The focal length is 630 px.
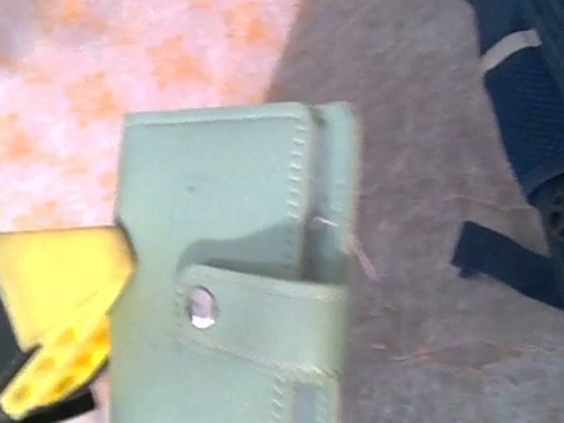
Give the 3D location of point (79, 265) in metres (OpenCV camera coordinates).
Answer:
(-0.057, 0.015, 0.180)

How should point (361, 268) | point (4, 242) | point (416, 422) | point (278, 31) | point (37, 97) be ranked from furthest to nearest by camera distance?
point (278, 31) > point (37, 97) > point (361, 268) > point (416, 422) > point (4, 242)

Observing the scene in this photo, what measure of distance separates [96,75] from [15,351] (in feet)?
1.744

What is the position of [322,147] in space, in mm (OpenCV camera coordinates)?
(10, -15, 149)

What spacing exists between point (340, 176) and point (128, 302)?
0.251 feet

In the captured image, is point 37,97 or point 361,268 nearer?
point 361,268

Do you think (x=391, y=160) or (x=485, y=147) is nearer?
(x=485, y=147)

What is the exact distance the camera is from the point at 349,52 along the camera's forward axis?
0.566 meters

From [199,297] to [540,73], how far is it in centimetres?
20.8

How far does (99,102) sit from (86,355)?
50.8 cm

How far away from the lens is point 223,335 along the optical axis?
155 mm

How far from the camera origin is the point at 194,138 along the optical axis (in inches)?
6.74

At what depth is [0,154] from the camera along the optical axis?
62.9cm

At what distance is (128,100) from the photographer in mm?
677

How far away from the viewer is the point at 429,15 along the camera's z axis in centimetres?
48.1

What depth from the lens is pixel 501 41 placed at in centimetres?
31.5

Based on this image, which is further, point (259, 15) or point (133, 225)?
point (259, 15)

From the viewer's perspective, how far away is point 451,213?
390 mm

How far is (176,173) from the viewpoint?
17.5 cm

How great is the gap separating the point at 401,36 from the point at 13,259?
397 millimetres

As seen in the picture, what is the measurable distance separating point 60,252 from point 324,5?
0.523 meters

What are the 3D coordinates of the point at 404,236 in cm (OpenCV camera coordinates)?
(8.3, 1.7, 42.1)

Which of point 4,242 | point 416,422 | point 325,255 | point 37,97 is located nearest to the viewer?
point 325,255
